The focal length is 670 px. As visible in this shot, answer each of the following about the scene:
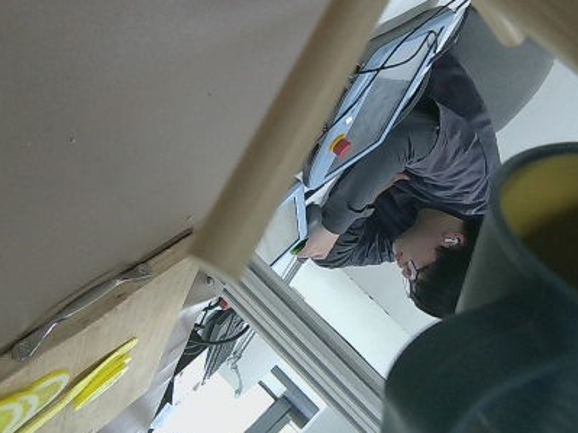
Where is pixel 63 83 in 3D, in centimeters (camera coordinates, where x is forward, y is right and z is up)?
(29.7, -9.9, 5.8)

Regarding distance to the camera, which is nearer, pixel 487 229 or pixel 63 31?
pixel 487 229

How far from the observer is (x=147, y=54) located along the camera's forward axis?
0.330 metres

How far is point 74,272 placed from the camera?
17.88 inches

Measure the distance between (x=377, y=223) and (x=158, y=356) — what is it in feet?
3.165

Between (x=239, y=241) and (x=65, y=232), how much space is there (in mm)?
314

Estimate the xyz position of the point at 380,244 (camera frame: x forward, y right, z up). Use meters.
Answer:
(1.657, 0.225, -0.068)

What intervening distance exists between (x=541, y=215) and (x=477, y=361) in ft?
0.117

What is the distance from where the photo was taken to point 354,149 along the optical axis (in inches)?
44.03

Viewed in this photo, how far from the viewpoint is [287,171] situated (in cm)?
11.8

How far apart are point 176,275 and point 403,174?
3.146 feet

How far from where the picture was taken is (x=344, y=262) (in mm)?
1645

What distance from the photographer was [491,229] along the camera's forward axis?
112mm

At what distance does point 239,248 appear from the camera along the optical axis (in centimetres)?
11.4

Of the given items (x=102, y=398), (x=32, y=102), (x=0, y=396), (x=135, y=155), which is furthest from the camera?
(x=102, y=398)

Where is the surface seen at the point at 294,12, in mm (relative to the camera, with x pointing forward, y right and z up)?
(418, 4, 127)

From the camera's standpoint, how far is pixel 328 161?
103.9cm

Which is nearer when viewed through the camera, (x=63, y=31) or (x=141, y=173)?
(x=63, y=31)

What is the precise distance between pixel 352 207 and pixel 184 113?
0.973 meters

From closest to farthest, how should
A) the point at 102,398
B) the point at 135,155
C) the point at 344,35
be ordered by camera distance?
the point at 344,35, the point at 135,155, the point at 102,398

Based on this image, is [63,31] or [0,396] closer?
[63,31]

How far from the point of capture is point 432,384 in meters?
0.099
